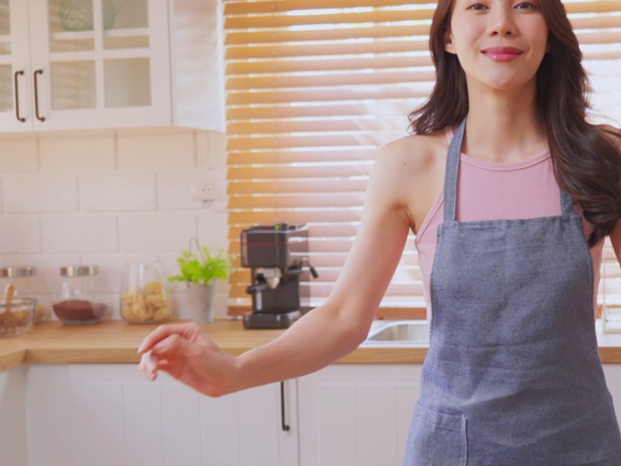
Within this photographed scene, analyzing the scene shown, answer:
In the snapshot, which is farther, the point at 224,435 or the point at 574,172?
the point at 224,435

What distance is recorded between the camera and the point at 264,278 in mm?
3310

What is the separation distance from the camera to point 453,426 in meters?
1.76

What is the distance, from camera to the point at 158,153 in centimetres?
368

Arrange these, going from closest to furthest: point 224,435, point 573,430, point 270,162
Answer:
point 573,430 < point 224,435 < point 270,162

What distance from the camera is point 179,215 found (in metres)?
3.67

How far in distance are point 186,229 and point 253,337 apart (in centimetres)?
65

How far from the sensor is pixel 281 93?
3579 mm

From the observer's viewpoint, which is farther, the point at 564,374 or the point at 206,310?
the point at 206,310

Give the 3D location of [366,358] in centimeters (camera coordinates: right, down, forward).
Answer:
(15, 33, 290)

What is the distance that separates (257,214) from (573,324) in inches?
77.0

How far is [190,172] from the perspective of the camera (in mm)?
3652

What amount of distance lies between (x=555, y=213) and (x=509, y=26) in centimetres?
31

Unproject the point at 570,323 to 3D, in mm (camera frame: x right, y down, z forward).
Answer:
(422, 147, 1750)

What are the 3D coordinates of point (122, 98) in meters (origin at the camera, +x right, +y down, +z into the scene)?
(-0.55, -0.40, 3.36)

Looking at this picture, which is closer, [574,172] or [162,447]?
[574,172]

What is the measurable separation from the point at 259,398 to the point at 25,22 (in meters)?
1.36

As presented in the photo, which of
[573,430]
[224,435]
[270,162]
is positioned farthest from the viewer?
[270,162]

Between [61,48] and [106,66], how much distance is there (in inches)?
6.1

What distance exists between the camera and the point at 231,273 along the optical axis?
3.62 m

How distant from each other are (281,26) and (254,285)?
86cm

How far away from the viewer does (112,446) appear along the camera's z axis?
123 inches

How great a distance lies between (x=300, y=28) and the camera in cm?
356
